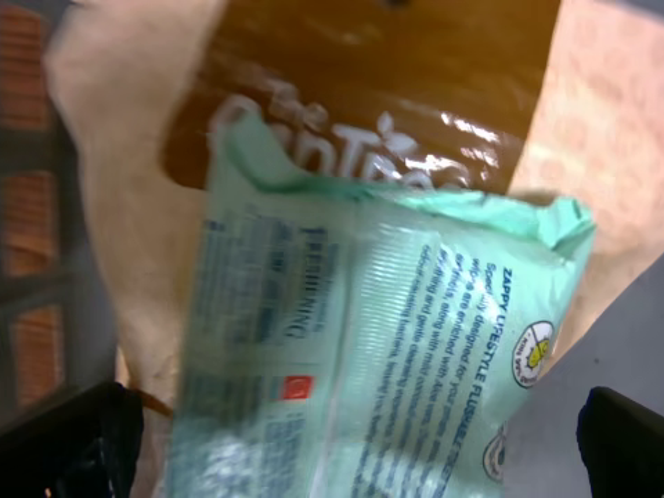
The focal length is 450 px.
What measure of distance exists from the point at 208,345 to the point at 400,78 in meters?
0.06

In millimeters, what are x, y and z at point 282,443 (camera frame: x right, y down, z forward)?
(-9, 38, 87)

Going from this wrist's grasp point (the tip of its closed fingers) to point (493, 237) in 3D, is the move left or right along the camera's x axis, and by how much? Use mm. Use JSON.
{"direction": "right", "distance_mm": 28}

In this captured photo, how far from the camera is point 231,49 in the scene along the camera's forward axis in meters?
0.09

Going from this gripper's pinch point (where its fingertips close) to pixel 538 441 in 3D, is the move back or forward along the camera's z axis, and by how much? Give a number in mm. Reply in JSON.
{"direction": "forward", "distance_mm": 31}

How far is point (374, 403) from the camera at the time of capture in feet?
0.29

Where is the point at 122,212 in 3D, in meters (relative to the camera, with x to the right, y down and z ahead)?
(-0.045, -0.008, 0.099)

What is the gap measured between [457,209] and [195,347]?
0.186ft

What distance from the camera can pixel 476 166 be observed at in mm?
90

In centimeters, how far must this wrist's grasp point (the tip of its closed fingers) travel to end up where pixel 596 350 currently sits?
7.1

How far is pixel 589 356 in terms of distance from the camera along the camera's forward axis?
0.381 feet

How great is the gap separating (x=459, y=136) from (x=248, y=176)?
0.140 feet

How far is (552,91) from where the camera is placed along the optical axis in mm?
91

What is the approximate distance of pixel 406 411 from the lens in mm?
87

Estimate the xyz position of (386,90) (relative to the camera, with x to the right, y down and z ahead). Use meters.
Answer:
(0.011, -0.032, 0.089)

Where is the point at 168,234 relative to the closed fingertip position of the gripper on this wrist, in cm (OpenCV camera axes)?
(-3.8, -3.7, 0.1)

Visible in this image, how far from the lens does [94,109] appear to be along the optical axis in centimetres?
10.1

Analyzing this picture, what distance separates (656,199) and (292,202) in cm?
8.1

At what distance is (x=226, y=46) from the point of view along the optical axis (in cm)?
9.3

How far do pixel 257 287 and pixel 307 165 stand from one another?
0.03 metres

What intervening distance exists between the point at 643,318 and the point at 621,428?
4.7 centimetres

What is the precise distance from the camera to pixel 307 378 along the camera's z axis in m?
0.09
